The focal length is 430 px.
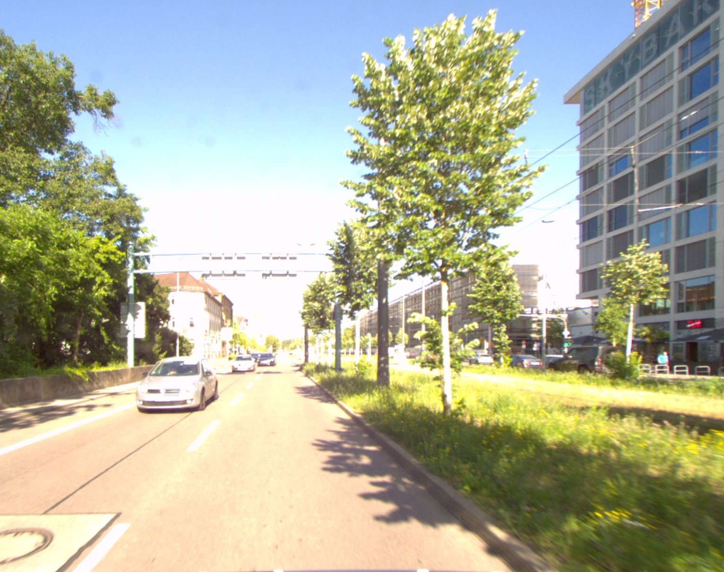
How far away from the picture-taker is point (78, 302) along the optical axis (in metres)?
17.5

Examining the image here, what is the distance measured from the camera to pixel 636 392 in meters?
15.9

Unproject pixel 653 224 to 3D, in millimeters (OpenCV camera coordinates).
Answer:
(27949, -5464, 51136)

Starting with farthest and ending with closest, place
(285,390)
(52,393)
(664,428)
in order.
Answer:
(285,390)
(52,393)
(664,428)

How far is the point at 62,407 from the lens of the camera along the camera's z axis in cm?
1098

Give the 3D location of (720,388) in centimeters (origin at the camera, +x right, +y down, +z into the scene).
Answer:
(509, 158, 729)

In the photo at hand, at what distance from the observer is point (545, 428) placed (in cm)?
853

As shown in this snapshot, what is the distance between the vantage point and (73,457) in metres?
5.94

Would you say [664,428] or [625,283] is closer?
[664,428]

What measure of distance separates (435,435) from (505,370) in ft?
76.2

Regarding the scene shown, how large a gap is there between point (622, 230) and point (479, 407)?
51.9 m

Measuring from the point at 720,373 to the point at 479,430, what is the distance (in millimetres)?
3449

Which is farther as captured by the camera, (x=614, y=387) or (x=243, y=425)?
(x=614, y=387)

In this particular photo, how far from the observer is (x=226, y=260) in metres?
22.6

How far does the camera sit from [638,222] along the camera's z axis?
52.5 meters

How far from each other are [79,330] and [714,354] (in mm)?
50358

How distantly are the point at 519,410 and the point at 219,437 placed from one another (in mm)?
6479

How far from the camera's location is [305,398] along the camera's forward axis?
1480 centimetres

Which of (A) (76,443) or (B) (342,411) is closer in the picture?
(A) (76,443)

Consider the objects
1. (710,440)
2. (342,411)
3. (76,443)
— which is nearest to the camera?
(76,443)

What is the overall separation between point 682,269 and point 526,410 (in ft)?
149

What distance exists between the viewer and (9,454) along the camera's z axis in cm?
600

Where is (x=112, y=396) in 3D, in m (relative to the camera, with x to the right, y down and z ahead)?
(-9.49, 4.07, 14.33)
